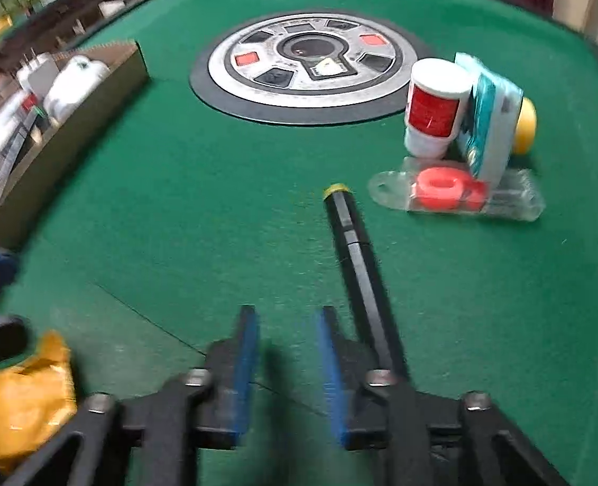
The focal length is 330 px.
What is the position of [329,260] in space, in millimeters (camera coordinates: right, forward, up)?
(15, 161, -9)

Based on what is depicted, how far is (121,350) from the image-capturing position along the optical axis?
0.463 feet

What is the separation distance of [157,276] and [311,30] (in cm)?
28.5

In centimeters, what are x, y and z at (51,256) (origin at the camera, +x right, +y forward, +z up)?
(-16.5, 17.1, -1.1)

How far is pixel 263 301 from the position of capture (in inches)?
5.99

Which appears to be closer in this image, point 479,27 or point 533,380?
point 533,380

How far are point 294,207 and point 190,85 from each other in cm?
16.6

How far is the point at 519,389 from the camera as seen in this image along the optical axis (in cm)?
11.9

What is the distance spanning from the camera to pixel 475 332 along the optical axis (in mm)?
136

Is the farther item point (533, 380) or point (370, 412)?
point (533, 380)

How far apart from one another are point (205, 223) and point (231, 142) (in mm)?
65

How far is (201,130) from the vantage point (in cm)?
21.6

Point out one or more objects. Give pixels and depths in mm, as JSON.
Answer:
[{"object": "desk", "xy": [236, 194], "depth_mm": 185}, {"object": "black marker", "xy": [360, 273], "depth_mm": 146}]

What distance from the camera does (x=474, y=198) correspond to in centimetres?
16.1

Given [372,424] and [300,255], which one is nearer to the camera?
[372,424]

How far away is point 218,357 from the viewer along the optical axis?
0.306 ft

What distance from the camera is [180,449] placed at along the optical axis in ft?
0.181

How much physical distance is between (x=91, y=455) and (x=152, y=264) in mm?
127
